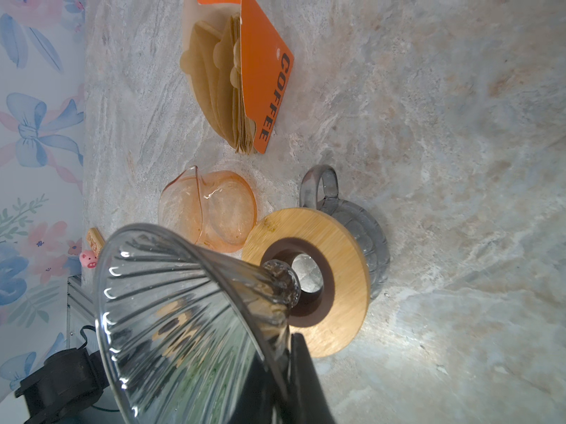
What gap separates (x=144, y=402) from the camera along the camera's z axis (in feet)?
0.40

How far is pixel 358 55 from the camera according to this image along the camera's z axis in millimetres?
245

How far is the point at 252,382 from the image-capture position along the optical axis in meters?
0.07

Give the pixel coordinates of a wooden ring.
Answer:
[341, 235]

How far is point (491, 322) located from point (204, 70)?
32.6 cm

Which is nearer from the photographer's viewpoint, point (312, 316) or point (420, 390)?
point (312, 316)

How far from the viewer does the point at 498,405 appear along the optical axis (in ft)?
0.67

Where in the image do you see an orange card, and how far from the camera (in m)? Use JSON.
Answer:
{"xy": [263, 71], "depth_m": 0.229}

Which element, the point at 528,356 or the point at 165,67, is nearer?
the point at 528,356

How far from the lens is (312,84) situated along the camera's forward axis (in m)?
0.27

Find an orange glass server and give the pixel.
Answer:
(208, 213)

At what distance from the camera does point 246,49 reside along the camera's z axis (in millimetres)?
196

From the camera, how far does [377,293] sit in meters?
0.24

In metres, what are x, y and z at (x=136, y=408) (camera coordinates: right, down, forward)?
(-0.074, 0.093, 0.120)

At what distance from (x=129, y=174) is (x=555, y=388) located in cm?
61.0

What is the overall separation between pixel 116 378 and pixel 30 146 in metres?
0.66

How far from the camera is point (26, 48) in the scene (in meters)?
0.49

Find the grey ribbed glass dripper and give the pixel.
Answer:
[186, 312]

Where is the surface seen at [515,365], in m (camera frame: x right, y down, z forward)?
(0.192, 0.119, 0.198)

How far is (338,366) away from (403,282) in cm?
12.1
